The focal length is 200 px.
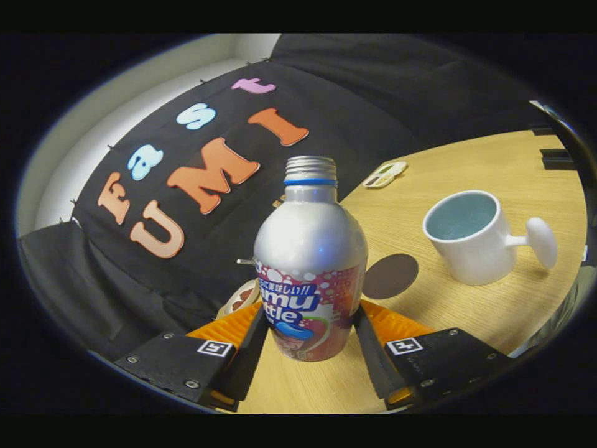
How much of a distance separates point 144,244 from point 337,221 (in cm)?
89.8

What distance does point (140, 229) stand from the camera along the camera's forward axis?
672mm

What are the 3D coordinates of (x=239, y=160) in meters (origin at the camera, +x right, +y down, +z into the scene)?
(-0.212, -0.262, 0.676)

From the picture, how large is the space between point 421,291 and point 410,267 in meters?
0.041

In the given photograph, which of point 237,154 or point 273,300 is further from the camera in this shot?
point 237,154

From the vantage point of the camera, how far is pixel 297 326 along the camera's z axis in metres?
0.104

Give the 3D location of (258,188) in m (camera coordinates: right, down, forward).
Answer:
(-0.143, -0.146, 0.706)

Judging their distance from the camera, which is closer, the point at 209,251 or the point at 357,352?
the point at 357,352

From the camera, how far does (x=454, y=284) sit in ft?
0.443

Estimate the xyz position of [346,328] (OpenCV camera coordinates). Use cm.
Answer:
(3.1, 7.9, 11.5)

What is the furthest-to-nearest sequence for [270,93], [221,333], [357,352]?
[270,93] > [357,352] > [221,333]

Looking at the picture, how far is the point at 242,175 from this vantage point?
2.255ft

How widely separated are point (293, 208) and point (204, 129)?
29.70 inches

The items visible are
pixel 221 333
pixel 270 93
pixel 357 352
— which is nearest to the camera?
pixel 221 333

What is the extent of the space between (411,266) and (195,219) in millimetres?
721

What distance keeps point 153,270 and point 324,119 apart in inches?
39.17

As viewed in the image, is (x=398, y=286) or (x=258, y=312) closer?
(x=258, y=312)

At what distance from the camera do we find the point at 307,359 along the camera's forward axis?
0.115 metres

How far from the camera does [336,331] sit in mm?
109

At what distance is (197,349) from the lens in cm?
6.5

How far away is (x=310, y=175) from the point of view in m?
0.101

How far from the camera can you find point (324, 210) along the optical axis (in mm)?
102

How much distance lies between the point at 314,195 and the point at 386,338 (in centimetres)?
9.3
